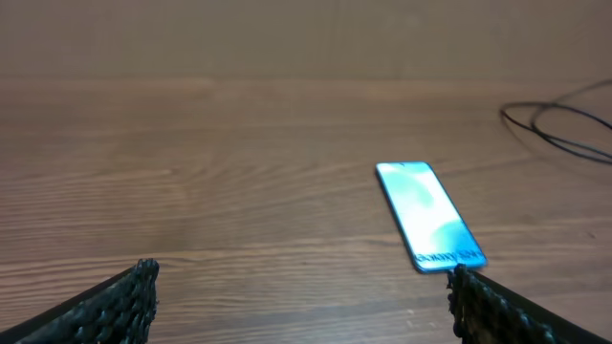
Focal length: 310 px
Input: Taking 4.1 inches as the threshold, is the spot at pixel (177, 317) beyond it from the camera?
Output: Yep
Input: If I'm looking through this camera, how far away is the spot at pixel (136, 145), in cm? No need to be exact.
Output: About 40 centimetres.
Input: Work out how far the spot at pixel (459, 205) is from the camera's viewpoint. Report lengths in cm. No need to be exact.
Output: About 37 centimetres.
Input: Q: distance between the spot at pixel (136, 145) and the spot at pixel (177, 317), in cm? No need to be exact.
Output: It comes to 25 centimetres.
